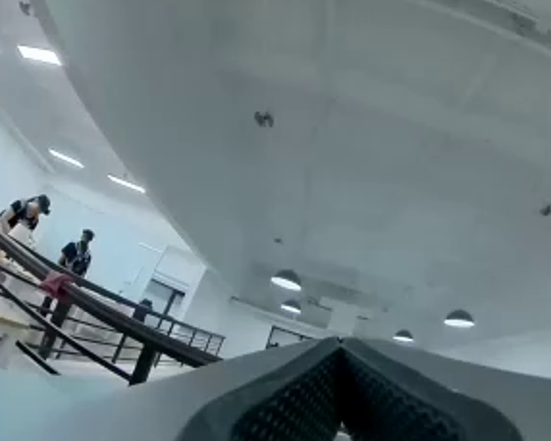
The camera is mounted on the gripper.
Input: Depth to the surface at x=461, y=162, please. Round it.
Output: Looks like 9 feet.
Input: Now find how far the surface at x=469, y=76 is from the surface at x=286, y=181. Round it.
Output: It's about 10 feet.
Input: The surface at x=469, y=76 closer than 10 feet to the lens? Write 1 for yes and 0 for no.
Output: 1
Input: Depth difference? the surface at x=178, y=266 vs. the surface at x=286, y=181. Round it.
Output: Depth difference is 5 feet.
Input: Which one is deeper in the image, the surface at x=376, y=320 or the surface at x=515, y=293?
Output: The surface at x=376, y=320 is more distant.
